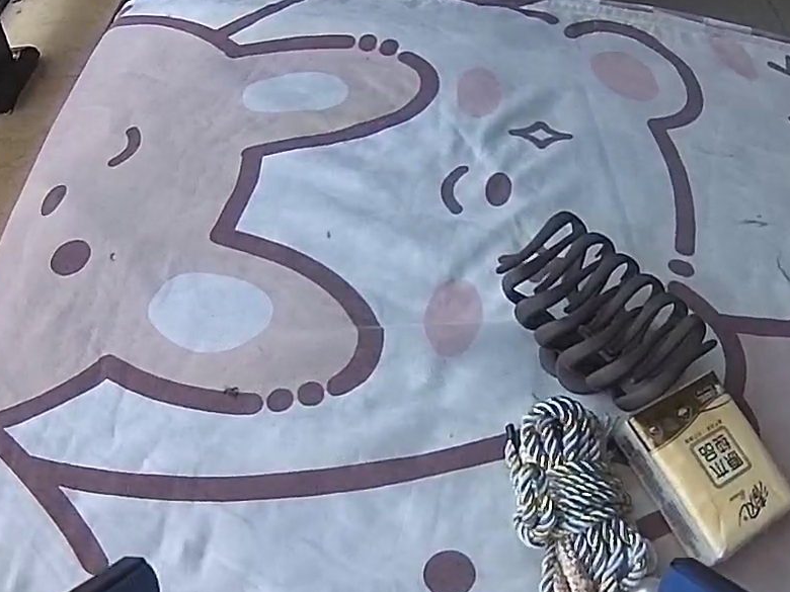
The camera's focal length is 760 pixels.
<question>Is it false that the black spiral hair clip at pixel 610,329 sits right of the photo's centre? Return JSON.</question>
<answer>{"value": "no"}</answer>
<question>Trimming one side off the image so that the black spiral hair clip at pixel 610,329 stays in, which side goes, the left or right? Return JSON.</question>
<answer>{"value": "left"}</answer>
